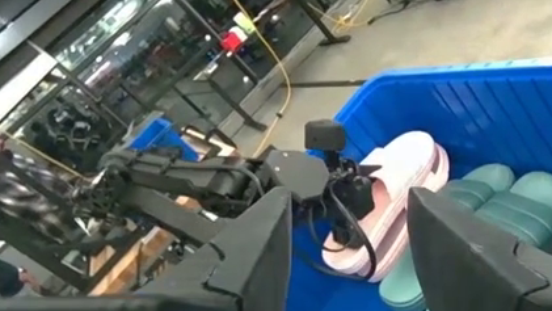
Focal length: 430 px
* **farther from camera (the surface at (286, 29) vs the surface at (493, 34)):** The surface at (286, 29).
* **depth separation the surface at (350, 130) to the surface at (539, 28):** 1.51 meters.
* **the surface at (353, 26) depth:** 4.71 meters.
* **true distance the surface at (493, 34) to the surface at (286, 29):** 2.86 meters.
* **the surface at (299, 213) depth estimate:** 0.54 meters.
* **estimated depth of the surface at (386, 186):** 0.59 meters.
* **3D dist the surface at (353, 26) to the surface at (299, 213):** 4.52 meters.
